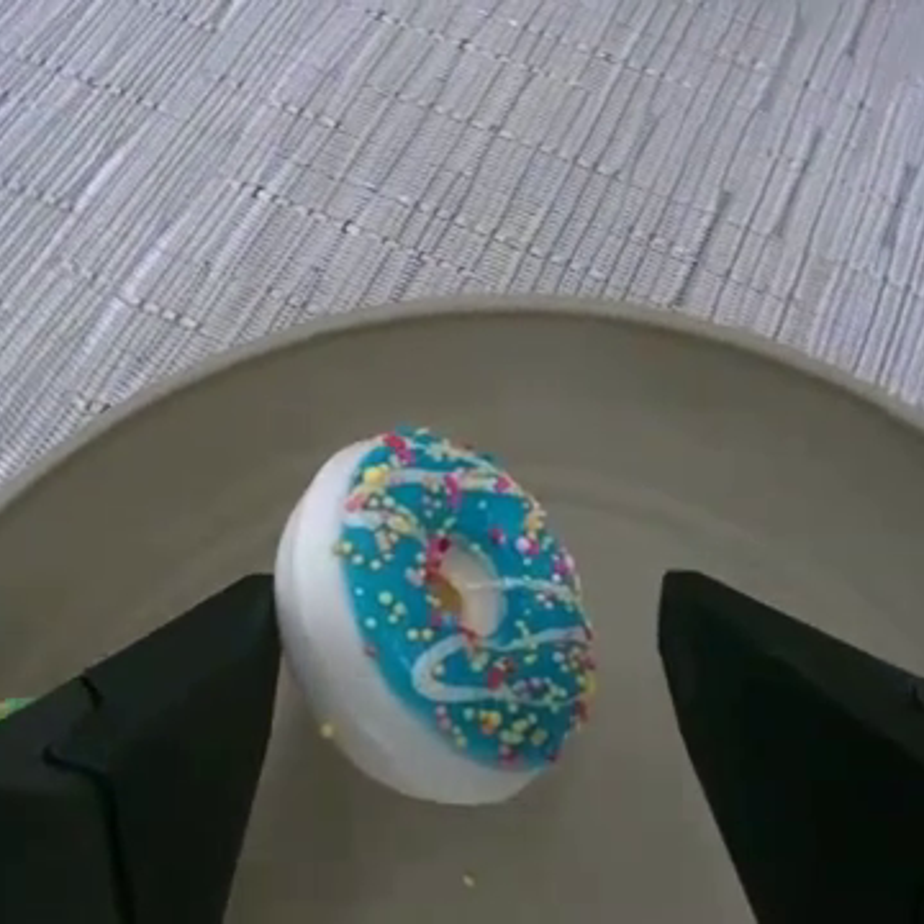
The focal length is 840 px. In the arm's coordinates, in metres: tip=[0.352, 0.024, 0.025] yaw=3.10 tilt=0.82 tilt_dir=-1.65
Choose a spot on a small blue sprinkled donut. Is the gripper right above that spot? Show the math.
Small blue sprinkled donut: pixel (447, 617)
Spot straight below the gripper: (478, 616)
Gap right in the image ≈ -0.005 m
Gap up in the image ≈ -0.003 m
Image right, in the arm's axes = (cos(yaw), sin(yaw)) = (cos(3.10), sin(3.10)) = (-0.999, 0.042)
Image up, in the arm's axes = (-sin(yaw), cos(yaw)) = (-0.042, -0.999)
Move = gap right × image right + gap up × image up = -0.005 × (-0.999, 0.042) + (-0.003) × (-0.042, -0.999) = (0.005, 0.003) m
New position = tip + move = (0.352, 0.024) + (0.005, 0.003) = (0.357, 0.027) m
Distance to move = √(0.005² + 0.003²) = 0.006 m
Lined up (within 0.02 m)? 0.006 < 0.02, so yes
